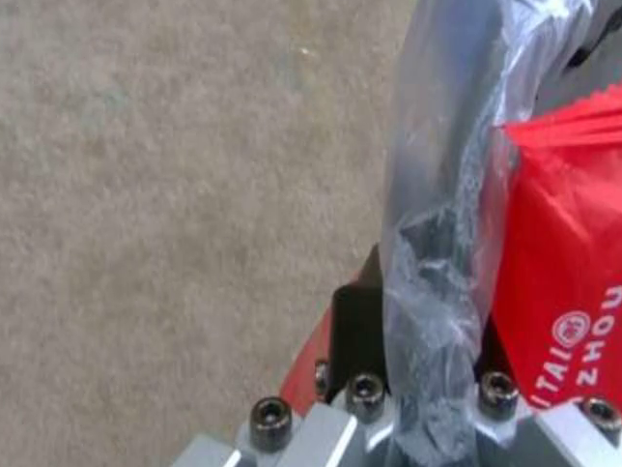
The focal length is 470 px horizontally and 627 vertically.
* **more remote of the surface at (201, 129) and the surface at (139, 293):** surface at (201, 129)
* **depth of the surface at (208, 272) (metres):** 0.522
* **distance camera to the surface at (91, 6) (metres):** 0.641
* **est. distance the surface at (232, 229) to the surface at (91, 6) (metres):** 0.296
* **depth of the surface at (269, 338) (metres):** 0.507
